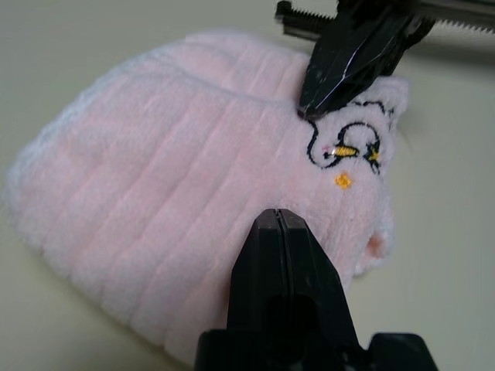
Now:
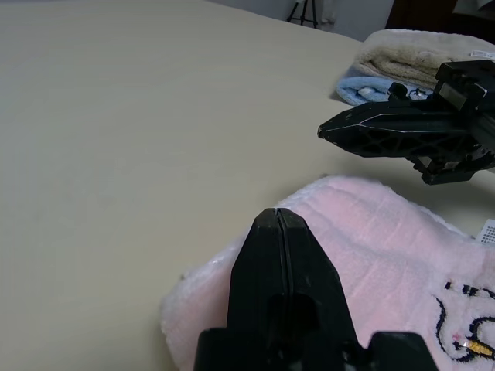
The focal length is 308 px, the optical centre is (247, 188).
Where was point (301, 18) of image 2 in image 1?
out of view
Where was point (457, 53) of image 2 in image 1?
out of view
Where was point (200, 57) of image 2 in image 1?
out of view
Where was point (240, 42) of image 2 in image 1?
out of view
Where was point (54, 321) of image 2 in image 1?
out of view
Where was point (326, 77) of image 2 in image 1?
out of view
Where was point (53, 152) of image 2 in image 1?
out of view
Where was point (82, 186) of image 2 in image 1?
out of view
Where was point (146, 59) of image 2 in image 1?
out of view
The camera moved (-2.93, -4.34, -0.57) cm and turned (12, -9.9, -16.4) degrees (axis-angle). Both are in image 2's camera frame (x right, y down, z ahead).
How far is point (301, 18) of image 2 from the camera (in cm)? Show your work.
In image 1: out of view, so can't triangulate
Depth ≈ 226.0 cm
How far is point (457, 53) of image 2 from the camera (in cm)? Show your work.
In image 1: out of view, so can't triangulate
Depth ≈ 34.3 cm
